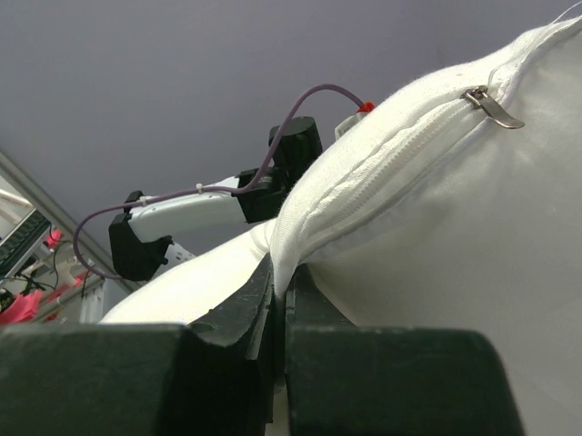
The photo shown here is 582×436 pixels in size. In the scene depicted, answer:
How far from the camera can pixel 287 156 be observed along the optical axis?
1.595 feet

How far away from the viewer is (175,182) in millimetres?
840

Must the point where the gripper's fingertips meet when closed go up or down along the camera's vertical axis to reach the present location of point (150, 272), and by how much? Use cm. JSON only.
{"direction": "down", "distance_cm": 7.3}

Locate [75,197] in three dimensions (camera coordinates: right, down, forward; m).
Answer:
(-0.484, -0.040, 0.767)

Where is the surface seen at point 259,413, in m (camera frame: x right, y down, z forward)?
(-0.008, 0.040, 0.073)

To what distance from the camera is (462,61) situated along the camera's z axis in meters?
0.928

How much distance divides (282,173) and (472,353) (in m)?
0.482

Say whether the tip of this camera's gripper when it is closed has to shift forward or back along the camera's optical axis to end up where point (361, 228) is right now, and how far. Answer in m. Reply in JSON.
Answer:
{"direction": "back", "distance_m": 0.031}

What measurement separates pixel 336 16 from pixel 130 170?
58.6 cm

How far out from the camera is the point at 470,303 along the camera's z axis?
0.145m

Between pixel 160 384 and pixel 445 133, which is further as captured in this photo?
pixel 445 133

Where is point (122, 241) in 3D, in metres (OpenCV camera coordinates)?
(-0.272, 0.039, 0.548)

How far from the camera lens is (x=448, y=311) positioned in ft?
0.477

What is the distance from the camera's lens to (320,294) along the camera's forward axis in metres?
0.097

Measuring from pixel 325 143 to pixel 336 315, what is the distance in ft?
2.957

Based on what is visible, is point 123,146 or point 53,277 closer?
point 123,146

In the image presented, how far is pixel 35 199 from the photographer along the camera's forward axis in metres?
0.732

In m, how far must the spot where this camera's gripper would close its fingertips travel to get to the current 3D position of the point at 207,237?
0.828

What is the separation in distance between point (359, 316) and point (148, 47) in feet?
2.472

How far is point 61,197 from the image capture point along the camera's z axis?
0.756 meters

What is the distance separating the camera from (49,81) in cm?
66.5

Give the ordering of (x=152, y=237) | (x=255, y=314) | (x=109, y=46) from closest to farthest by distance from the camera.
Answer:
(x=255, y=314)
(x=152, y=237)
(x=109, y=46)

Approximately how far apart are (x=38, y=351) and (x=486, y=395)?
0.040m

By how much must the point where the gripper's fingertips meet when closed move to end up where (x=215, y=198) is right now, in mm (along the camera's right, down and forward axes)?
(-117, -44, 376)

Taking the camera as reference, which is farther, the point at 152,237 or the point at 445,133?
the point at 152,237

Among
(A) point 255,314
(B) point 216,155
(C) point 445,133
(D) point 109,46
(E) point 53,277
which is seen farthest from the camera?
(E) point 53,277

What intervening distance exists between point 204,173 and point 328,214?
0.788m
